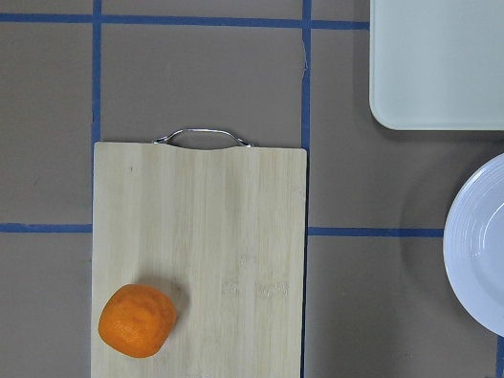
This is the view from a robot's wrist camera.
### Check whether the orange at column 139, row 315 measures more than 10 centimetres from side to side.
No.

### what depth is the orange at column 139, row 315 at
Report lengths in cm.
Roughly 44.7 centimetres.

